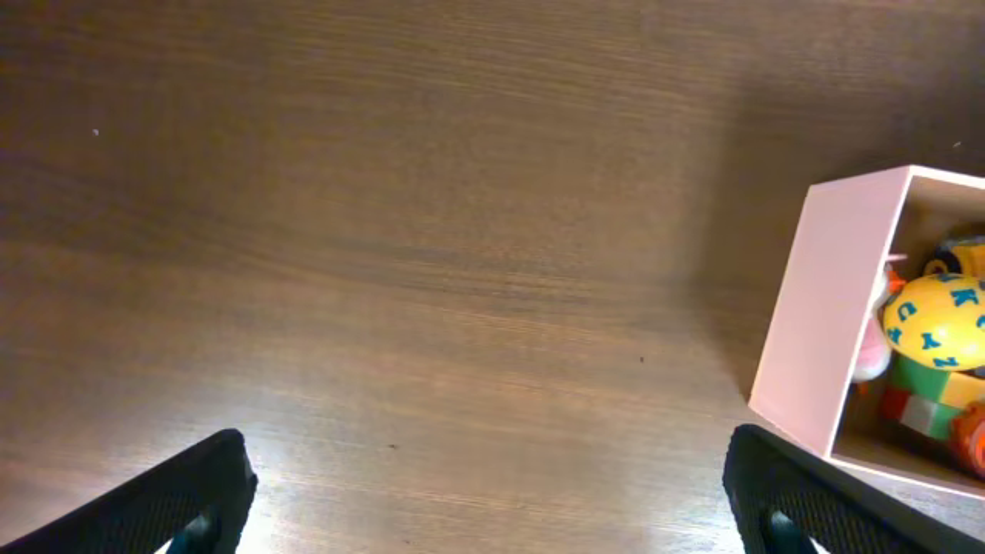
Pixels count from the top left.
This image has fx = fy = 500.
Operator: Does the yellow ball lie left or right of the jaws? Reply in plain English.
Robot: To bring the tool in line with the yellow ball, nudge it right.
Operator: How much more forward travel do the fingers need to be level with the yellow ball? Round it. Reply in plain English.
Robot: In the pointing direction, the distance still to close between the jaws and the yellow ball is 20 cm.
